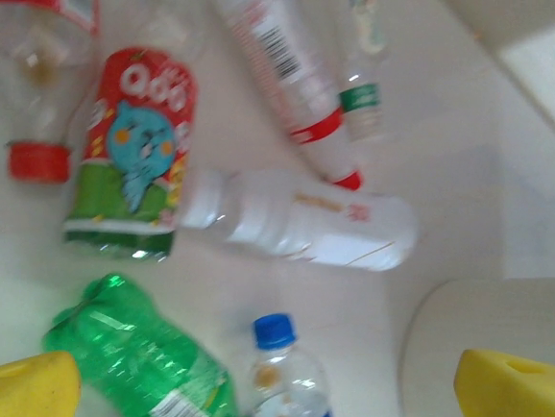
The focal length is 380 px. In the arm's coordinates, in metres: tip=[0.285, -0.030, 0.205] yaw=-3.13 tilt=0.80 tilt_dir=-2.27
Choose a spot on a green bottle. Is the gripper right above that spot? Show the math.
Green bottle: pixel (166, 384)
Where the gripper would land: (129, 321)
Error right in the image ~ 0.020 m
Error up in the image ~ -0.035 m
Image right, in the arm's axes = (cos(yaw), sin(yaw)) = (cos(-3.13), sin(-3.13)) = (-1.000, -0.012)
Image up, in the arm's axes = (-sin(yaw), cos(yaw)) = (0.012, -1.000)
Move = error right * image right + error up * image up = 0.020 * (-1.000, -0.012) + (-0.035) * (0.012, -1.000) = (-0.020, 0.035) m
New position = tip + move = (0.285, -0.030) + (-0.020, 0.035) = (0.265, 0.005) m
Length of the move = sqrt((-0.020)**2 + 0.035**2) = 0.040 m
Lined up (within 0.02 m)? 0.040 >= 0.02, so no
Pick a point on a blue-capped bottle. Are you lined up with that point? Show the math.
Blue-capped bottle: pixel (292, 404)
Where the gripper would land: (129, 321)
Error right in the image ~ 0.116 m
Error up in the image ~ -0.066 m
Image right, in the arm's axes = (cos(yaw), sin(yaw)) = (cos(-3.13), sin(-3.13)) = (-1.000, -0.012)
Image up, in the arm's axes = (-sin(yaw), cos(yaw)) = (0.012, -1.000)
Move = error right * image right + error up * image up = 0.116 * (-1.000, -0.012) + (-0.066) * (0.012, -1.000) = (-0.117, 0.065) m
New position = tip + move = (0.285, -0.030) + (-0.117, 0.065) = (0.168, 0.035) m
Length of the move = sqrt((-0.117)**2 + 0.065**2) = 0.134 m
Lined up (within 0.02 m)? 0.134 >= 0.02, so no
